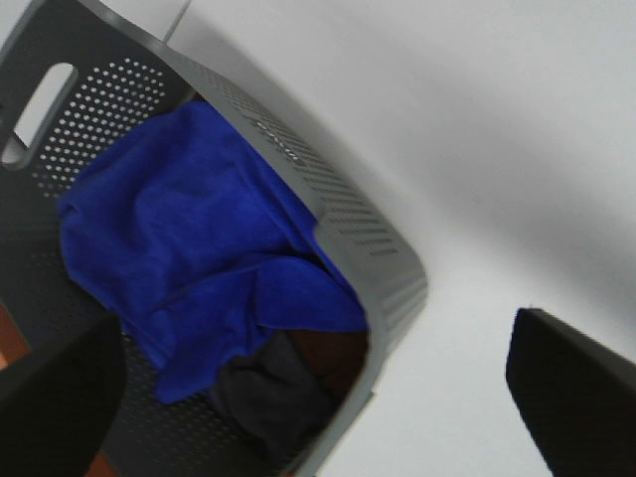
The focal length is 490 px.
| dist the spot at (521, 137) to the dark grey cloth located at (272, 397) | 30.5 cm |
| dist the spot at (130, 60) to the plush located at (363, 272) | not in this picture |
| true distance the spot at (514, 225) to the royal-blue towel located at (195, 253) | 28.3 cm |
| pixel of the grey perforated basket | (349, 213) |
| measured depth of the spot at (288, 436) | 41.7 cm |
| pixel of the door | door not found |
